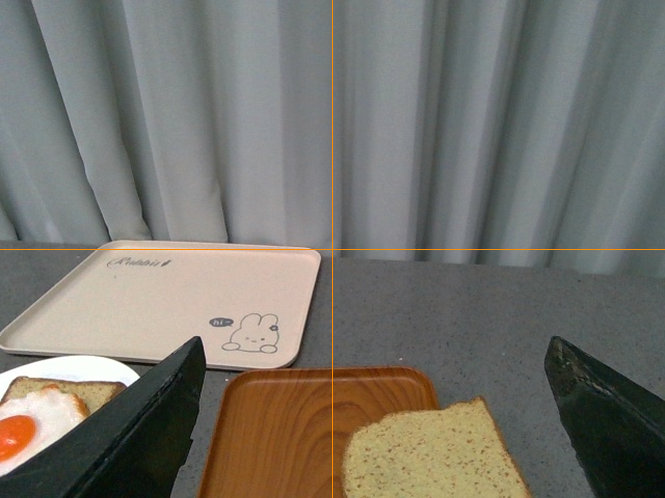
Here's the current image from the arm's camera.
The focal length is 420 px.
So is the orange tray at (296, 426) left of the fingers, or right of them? left
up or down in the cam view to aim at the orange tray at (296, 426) down
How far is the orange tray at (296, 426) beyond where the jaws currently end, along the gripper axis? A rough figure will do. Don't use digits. twenty centimetres
